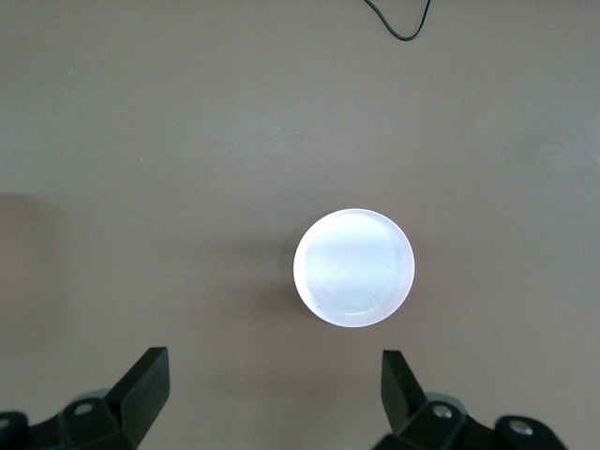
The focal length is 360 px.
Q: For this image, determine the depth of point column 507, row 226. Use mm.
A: 568
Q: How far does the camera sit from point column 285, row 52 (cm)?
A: 54.1
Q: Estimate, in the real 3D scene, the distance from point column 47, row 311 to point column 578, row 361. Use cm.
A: 87.1
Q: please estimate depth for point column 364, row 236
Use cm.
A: 56.4
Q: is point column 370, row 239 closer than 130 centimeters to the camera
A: Yes
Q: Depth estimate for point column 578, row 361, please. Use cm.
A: 59.1
